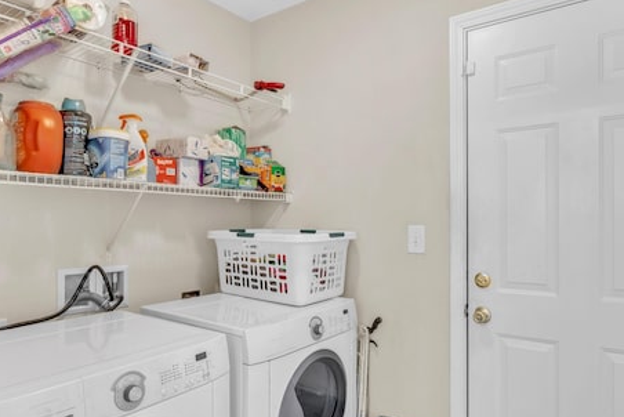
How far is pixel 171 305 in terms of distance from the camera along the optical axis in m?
1.88

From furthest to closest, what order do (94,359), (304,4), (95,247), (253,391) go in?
1. (304,4)
2. (95,247)
3. (253,391)
4. (94,359)

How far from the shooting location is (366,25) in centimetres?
211

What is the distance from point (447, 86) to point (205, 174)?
3.77 feet

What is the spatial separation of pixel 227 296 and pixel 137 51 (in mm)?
1125

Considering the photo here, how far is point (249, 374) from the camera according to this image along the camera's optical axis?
1443 mm

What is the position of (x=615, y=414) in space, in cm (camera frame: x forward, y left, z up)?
(147, -107, -73)

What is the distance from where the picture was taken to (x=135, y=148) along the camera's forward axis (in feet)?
5.54

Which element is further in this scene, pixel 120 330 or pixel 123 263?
pixel 123 263

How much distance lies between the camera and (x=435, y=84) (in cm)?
188

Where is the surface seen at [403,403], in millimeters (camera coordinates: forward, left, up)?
(1938, -420, -891)

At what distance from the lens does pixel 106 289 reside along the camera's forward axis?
6.06 feet

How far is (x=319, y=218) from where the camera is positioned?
2261 millimetres

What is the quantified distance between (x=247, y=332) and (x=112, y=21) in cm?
146

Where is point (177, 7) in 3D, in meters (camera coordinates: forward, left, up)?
(2.19, 0.66, 0.99)

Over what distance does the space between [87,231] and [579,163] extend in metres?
1.93

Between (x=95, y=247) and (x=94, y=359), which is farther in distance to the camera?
(x=95, y=247)

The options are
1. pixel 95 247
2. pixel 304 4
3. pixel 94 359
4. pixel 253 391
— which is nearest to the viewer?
pixel 94 359

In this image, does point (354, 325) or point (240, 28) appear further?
point (240, 28)

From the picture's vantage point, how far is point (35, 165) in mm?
1442

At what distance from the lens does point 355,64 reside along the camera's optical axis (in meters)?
2.14

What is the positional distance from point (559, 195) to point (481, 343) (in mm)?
665

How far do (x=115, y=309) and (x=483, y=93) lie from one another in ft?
5.87
